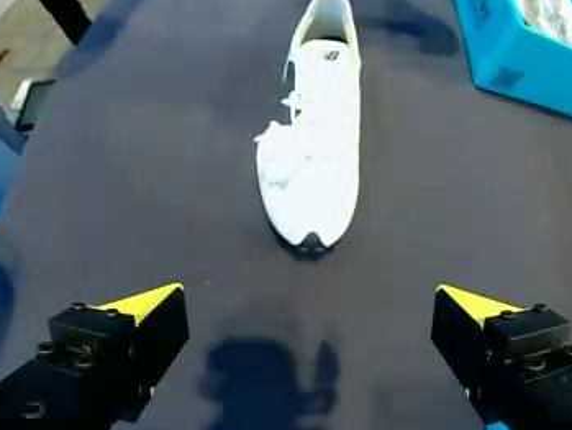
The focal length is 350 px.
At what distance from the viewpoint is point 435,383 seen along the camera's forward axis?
1.065 feet

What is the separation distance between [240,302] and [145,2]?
0.50m

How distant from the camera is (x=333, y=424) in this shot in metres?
0.31

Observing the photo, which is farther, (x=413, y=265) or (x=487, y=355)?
(x=413, y=265)

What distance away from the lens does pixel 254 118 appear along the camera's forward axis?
0.41 metres

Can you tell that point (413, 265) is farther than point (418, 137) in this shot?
No

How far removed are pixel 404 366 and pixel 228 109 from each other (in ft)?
1.20

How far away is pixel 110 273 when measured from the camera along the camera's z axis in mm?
348

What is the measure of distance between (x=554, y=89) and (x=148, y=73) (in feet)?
2.04

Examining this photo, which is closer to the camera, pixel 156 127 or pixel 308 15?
pixel 308 15

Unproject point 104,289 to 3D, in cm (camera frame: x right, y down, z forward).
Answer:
(-20.2, 8.9, 34.2)

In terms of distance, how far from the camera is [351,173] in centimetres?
33.1

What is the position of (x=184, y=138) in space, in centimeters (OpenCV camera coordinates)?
(-12.4, -9.0, 40.0)

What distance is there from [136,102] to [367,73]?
1.053 ft

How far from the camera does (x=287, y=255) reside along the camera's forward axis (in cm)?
36.4

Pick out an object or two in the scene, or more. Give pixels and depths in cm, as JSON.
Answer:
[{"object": "white shoe", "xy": [313, 125], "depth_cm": 32.2}, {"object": "blue shoebox", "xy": [510, 61], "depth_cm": 37.6}, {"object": "dark table", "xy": [127, 91], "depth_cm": 41.8}]

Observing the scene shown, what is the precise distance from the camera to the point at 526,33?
0.32 meters

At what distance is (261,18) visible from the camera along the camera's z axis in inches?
18.35
